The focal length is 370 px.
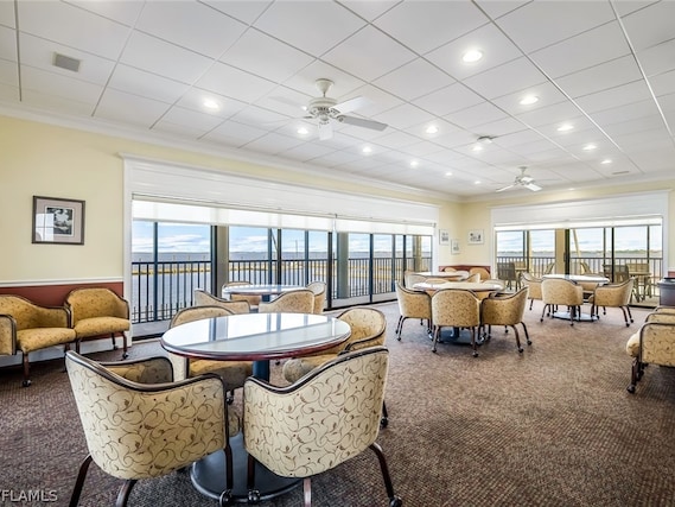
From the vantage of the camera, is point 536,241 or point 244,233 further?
point 536,241

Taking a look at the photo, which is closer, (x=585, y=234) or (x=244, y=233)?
(x=244, y=233)

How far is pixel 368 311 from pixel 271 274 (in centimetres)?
445

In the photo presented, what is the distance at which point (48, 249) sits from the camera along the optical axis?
4.48m

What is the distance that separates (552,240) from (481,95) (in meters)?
7.05

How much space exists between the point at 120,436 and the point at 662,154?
7920 millimetres

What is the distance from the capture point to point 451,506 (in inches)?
71.8

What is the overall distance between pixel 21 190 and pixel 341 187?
16.1 ft

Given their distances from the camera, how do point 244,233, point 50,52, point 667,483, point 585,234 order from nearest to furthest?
point 667,483 → point 50,52 → point 244,233 → point 585,234

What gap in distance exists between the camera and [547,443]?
93.6 inches

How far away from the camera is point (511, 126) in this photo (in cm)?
461

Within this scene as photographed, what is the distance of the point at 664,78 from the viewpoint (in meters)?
3.25

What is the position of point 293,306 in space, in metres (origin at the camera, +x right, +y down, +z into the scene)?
(-0.49, 0.61, 4.22)

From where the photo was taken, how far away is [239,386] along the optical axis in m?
2.59

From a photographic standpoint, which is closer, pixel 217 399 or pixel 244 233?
pixel 217 399

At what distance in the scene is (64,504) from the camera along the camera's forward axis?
1.94 metres

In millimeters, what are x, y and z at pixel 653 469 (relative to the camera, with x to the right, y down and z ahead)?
(1853, 1267, 2068)

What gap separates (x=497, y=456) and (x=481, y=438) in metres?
0.21

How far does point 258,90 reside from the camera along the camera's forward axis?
3.73 meters

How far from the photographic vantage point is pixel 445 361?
417cm

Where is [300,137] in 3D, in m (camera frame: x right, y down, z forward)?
(-0.51, -1.64, 5.21)

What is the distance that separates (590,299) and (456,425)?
5191mm

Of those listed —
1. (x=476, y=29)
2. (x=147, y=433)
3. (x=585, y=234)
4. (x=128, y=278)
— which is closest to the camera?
(x=147, y=433)
